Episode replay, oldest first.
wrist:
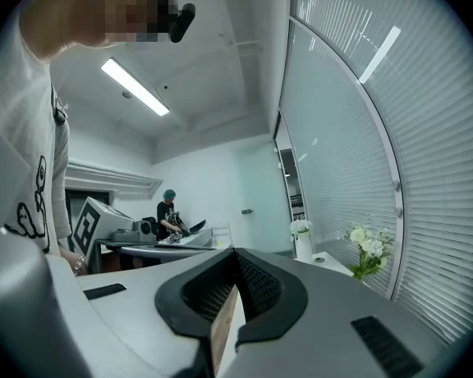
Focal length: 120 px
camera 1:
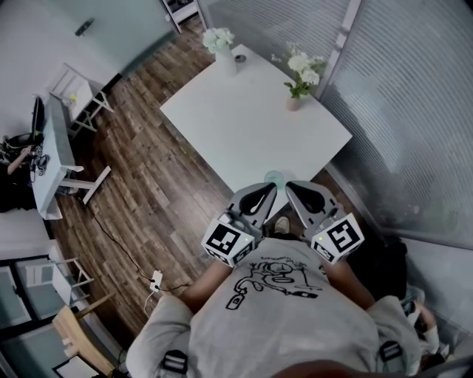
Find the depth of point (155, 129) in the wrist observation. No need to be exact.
2.7 metres
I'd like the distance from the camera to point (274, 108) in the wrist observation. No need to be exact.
1.6 metres
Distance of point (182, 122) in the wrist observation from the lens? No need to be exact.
2.6 metres
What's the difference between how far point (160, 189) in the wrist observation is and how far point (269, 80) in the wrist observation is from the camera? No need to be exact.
1.5 metres
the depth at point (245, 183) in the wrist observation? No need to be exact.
2.4 metres
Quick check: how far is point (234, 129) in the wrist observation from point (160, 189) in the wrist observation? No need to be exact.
2.3 metres
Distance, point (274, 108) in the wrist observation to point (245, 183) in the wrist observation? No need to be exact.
1.4 metres
